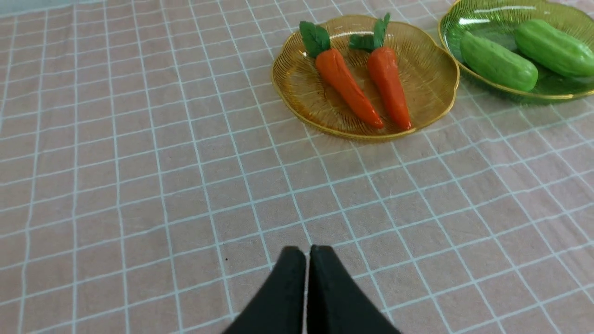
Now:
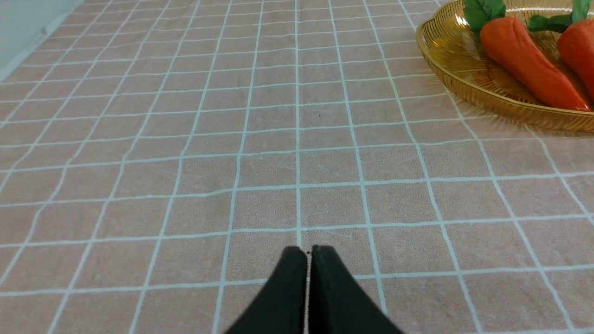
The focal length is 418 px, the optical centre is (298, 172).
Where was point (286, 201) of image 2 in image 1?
[204, 225]
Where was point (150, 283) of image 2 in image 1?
[129, 303]
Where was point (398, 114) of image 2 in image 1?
[268, 139]
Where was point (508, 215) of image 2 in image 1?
[339, 208]
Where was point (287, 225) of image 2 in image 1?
[209, 243]
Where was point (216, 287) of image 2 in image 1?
[173, 295]
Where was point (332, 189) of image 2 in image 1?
[233, 210]
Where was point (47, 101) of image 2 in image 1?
out of view
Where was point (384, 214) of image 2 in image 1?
[268, 222]
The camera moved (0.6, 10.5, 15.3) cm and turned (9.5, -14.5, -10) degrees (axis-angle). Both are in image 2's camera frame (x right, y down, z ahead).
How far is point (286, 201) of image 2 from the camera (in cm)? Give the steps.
Same point in image 1: (204, 225)
Lens distortion: small
Without the rotation = (204, 225) rotated by (-9.5, 14.5, 10) degrees = (296, 287)
Parallax in y = 287 - 201 = 86 px
Pixels from centre = 287 - 172 = 115 px
Depth = (focal length * move down - pixels from centre * move ahead) / parallax = (418 * 10.5 - 115 * 15.3) / 86 = (4389 - 1759.5) / 86 = 2629.5 / 86 = 30.6 cm
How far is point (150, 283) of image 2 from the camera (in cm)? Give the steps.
Same point in image 1: (129, 303)
Lens distortion: small
Without the rotation = (129, 303) rotated by (-9.5, 14.5, 10) degrees = (211, 348)
Parallax in y = 348 - 283 = 65 px
Pixels from centre = 348 - 172 = 176 px
Depth = (focal length * move down - pixels from centre * move ahead) / parallax = (418 * 10.5 - 176 * 15.3) / 65 = (4389 - 2692.8) / 65 = 1696.2 / 65 = 26.1 cm
